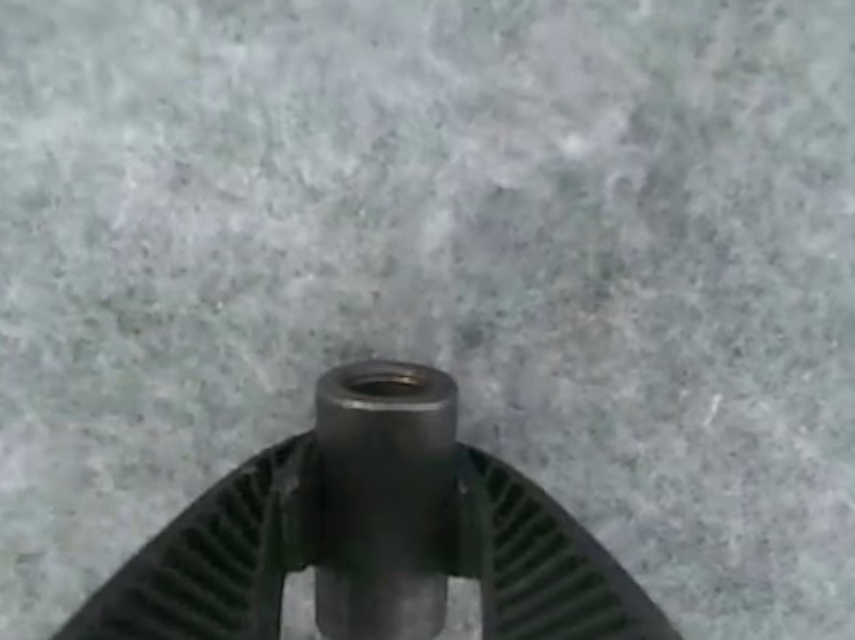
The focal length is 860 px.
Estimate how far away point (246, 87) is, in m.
0.122
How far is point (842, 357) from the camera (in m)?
0.136
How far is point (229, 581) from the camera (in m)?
0.096
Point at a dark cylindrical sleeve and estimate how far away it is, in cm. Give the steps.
Position in the image: (382, 499)
Edges: (321, 507), (457, 506)
Apparent span = √((457 − 321)² + (507 − 506)²) = 136 px
Actual span ≈ 1.8 cm
Depth = focal length × actual span / apparent span = 860 × 1.8 / 136 = 11.4 cm
